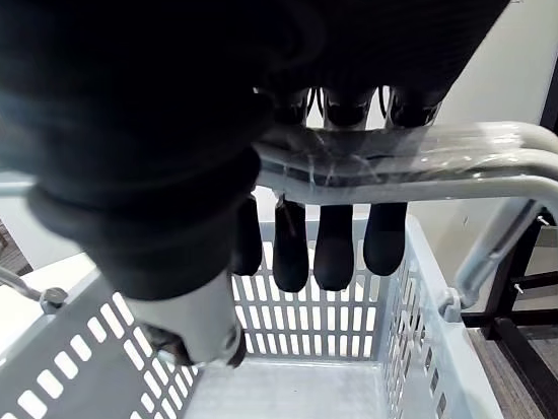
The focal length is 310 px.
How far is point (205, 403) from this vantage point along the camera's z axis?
34.4 cm

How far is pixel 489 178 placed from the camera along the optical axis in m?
0.076

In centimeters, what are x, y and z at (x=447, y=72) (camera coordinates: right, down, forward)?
(3.7, -3.0, 6.9)

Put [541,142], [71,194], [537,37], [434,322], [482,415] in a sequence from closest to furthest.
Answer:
[71,194] → [541,142] → [482,415] → [434,322] → [537,37]

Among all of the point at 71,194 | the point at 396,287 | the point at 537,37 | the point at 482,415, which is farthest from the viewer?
the point at 537,37

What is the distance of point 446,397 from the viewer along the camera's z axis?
162mm

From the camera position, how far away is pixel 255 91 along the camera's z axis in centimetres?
6.7

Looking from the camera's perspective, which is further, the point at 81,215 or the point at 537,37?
the point at 537,37

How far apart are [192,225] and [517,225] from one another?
12.0cm

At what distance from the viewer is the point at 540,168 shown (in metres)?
0.073

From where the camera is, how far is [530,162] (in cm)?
7.4

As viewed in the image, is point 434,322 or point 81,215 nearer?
point 81,215

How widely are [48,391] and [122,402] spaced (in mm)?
72

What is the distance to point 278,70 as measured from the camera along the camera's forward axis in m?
0.062

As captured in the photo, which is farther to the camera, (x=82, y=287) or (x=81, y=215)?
(x=82, y=287)

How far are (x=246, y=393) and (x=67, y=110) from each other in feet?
1.263

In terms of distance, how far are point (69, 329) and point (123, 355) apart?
59mm

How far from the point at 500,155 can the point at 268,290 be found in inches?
11.84

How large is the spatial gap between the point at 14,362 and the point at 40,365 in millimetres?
17

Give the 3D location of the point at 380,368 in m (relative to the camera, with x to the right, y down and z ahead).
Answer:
(0.122, 0.191, 0.356)

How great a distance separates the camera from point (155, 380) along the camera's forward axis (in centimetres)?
29.8

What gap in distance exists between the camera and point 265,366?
14.92 inches

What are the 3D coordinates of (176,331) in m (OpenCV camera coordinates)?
(-0.025, 0.030, 0.073)
